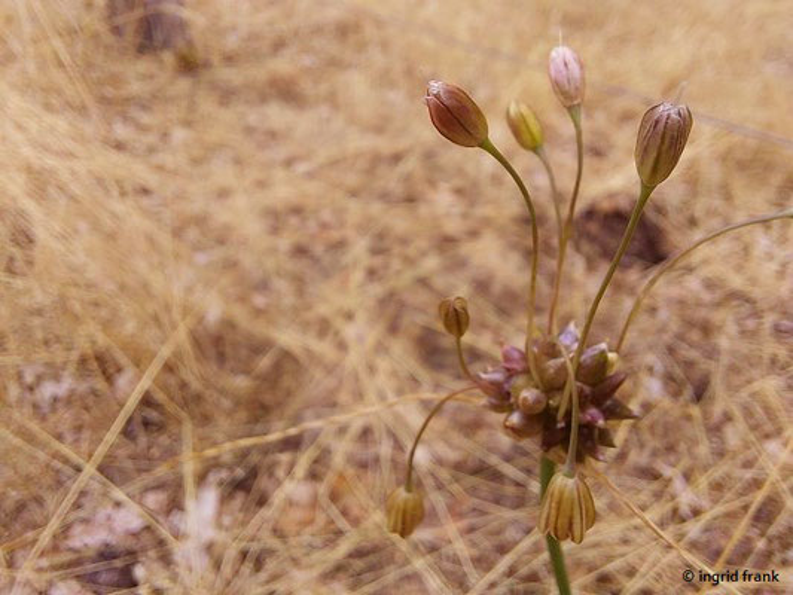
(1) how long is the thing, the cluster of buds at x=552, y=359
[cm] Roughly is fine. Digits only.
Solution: 4
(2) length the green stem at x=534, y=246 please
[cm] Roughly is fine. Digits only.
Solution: 2
